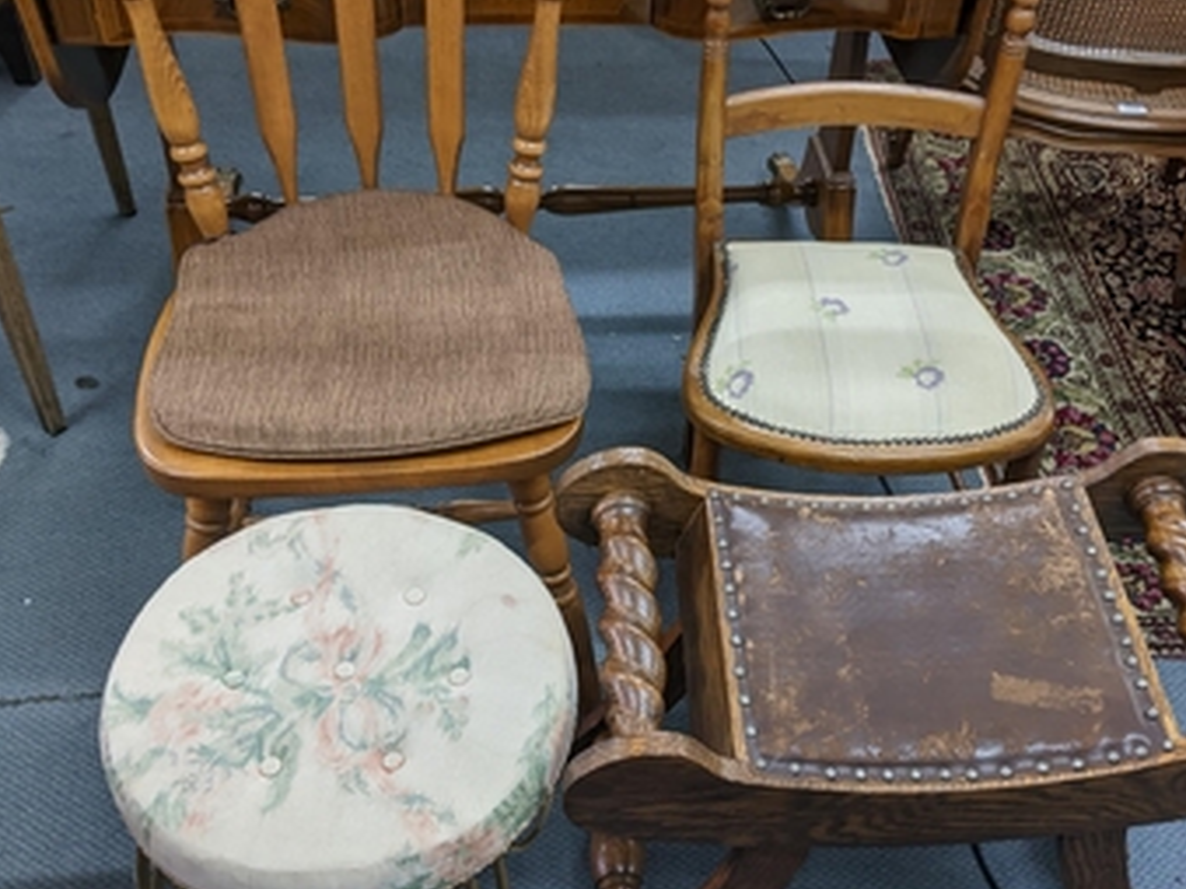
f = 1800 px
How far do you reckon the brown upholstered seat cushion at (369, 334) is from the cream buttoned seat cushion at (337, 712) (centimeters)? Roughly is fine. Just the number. 39
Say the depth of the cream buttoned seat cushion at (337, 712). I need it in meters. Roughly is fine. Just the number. 1.40
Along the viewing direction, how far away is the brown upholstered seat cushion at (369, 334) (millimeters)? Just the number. 1650
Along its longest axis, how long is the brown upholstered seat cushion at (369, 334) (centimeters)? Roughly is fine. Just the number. 38
